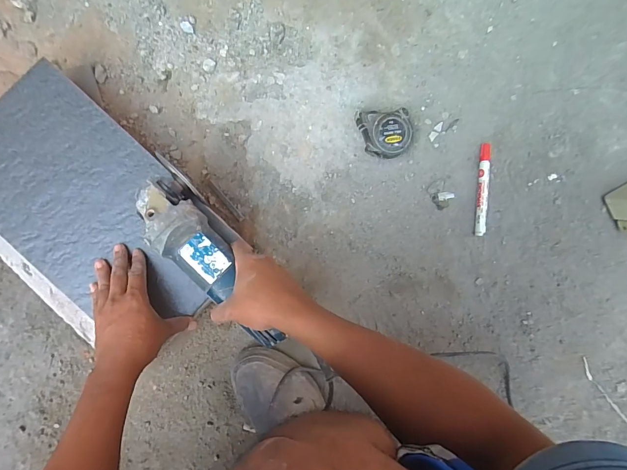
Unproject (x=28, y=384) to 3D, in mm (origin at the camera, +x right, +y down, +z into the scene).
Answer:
(-459, 241, 558)

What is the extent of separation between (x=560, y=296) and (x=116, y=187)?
0.712m

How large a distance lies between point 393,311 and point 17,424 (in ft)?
2.077

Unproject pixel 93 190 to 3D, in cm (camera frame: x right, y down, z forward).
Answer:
(-30.8, -6.1, 48.9)

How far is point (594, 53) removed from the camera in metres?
0.607

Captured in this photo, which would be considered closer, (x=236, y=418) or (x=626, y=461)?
(x=626, y=461)

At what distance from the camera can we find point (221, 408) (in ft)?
1.887

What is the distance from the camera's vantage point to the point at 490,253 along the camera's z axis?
2.017 ft

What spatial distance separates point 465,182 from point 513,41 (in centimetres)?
24.5

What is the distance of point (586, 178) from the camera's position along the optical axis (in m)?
0.620

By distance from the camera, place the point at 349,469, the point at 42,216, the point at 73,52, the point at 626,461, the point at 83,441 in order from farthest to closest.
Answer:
the point at 73,52 → the point at 42,216 → the point at 83,441 → the point at 626,461 → the point at 349,469

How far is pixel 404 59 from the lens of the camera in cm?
59.7

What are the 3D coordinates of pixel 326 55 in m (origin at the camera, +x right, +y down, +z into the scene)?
(0.018, -0.286, 0.579)

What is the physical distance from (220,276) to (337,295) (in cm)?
22.3

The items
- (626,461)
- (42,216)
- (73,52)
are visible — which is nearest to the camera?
(626,461)

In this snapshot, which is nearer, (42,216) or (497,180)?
(42,216)

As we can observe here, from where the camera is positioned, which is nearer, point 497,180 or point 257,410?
point 257,410

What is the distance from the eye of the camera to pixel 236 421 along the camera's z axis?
1.892 ft

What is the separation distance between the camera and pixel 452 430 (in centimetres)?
29.7

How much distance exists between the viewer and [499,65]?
2.002 ft

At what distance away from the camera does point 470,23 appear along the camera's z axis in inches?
23.87

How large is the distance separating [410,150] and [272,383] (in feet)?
1.401

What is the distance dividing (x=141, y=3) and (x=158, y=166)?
0.275 metres
